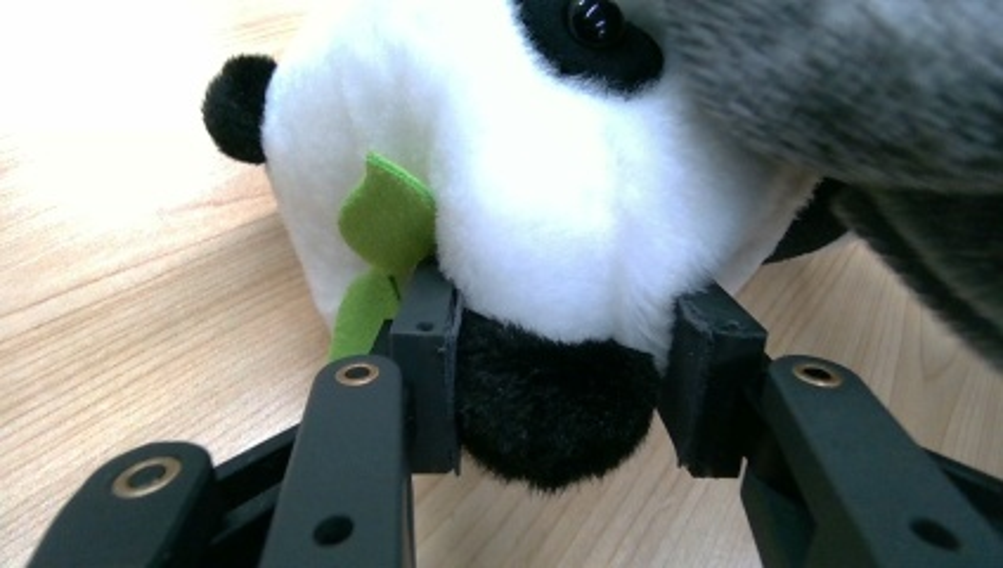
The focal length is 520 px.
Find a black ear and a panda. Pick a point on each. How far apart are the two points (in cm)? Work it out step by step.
Black ear: at (235, 93), depth ≈ 12.6 cm
Panda: at (611, 207), depth ≈ 9.0 cm
Difference across the image ≈ 9.1 cm
Depth difference = 12.6 - 9.0 = 3.6 cm
Total distance = √(difference across the image² + depth difference²) = √(9.1² + 3.6²) = 9.8 cm
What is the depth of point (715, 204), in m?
0.093
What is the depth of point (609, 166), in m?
0.089
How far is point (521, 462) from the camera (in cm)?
8.1
